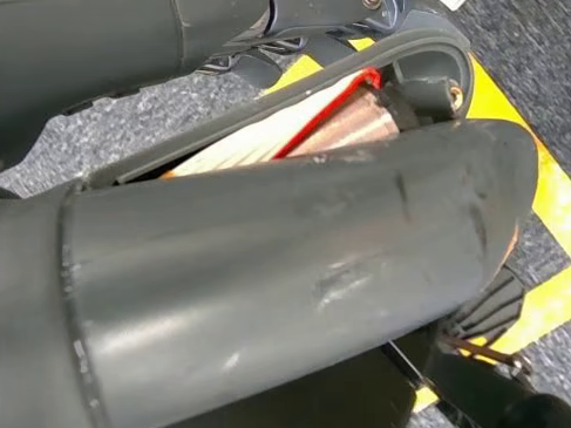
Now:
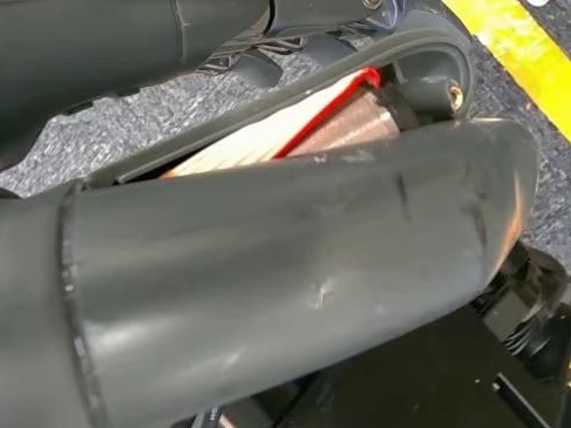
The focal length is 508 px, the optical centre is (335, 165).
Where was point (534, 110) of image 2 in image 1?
hidden
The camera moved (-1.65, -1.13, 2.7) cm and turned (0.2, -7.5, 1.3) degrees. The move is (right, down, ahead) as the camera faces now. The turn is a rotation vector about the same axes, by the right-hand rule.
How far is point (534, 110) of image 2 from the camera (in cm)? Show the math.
Match in image 1: hidden, so can't triangulate
Depth ≈ 65.7 cm
